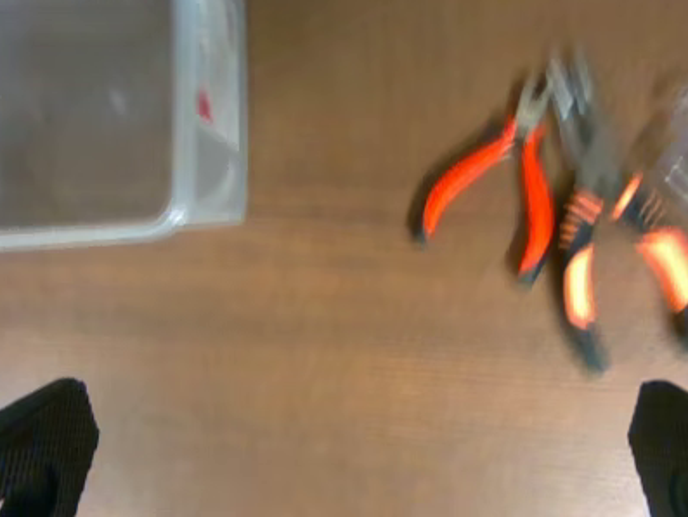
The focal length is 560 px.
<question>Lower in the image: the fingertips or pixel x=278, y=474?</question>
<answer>pixel x=278, y=474</answer>
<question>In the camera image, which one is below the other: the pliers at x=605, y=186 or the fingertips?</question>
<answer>the fingertips</answer>
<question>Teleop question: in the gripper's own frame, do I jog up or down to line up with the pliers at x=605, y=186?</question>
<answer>down</answer>
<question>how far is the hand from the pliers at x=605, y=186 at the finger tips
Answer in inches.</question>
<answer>about 10.4 in</answer>
